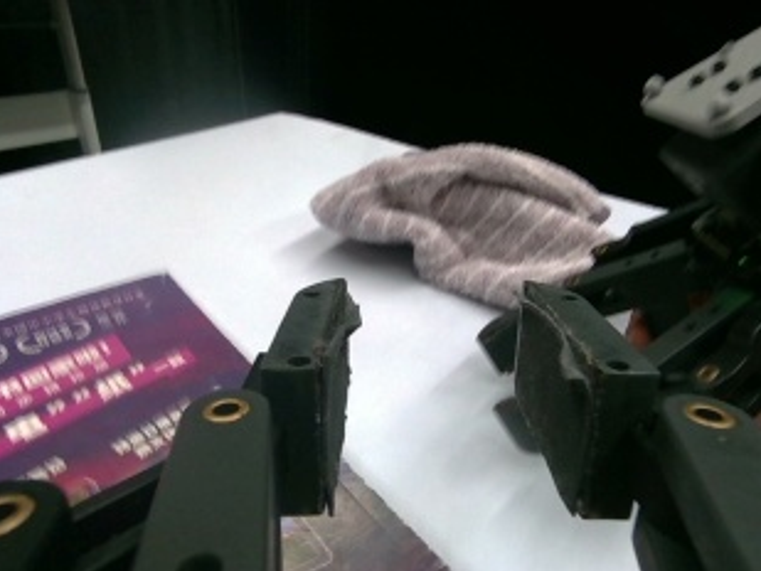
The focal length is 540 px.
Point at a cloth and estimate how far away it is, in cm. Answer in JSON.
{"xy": [496, 215], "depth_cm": 30.6}
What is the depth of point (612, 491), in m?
0.08
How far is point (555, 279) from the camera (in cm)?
28.7
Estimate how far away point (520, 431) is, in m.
0.22
